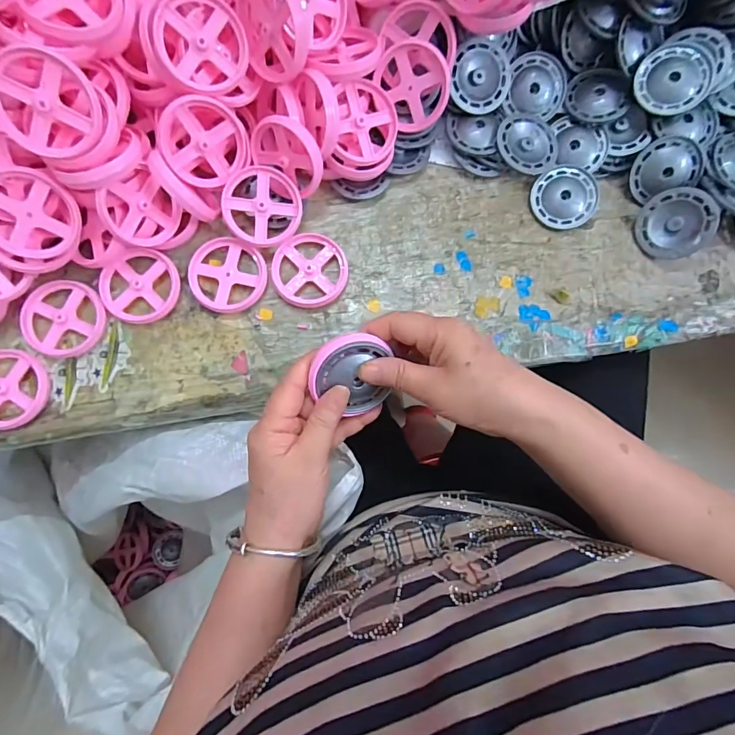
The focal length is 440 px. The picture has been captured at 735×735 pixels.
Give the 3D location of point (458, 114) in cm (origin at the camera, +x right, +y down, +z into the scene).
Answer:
(8.2, -22.9, 39.5)

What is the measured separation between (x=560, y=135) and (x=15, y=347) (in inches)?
20.32

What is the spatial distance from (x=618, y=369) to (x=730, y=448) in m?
0.988

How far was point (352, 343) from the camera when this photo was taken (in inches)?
11.98

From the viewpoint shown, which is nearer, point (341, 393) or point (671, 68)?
point (341, 393)

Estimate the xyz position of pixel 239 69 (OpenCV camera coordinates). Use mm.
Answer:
(-99, -230, 336)

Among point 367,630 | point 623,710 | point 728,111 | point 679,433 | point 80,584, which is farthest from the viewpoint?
point 679,433

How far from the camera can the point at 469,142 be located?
15.61 inches

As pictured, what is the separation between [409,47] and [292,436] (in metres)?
0.325

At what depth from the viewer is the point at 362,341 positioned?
0.305 m

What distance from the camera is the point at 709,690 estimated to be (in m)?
0.172

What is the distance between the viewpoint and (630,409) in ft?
1.455

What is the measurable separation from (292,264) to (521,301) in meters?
0.205

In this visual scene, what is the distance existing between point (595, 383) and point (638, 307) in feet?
0.274

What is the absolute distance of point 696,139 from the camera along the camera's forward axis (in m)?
0.383

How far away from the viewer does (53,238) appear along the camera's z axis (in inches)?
14.22

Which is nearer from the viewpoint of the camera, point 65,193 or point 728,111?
point 65,193

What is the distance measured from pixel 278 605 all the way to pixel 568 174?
42.3 centimetres

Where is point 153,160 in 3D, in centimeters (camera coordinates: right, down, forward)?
(-16.6, -16.0, 33.7)

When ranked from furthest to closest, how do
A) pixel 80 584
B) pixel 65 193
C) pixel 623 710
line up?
pixel 80 584 > pixel 65 193 > pixel 623 710

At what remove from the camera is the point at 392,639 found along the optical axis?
217mm

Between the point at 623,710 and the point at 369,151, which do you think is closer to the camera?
the point at 623,710

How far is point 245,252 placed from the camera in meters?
0.383
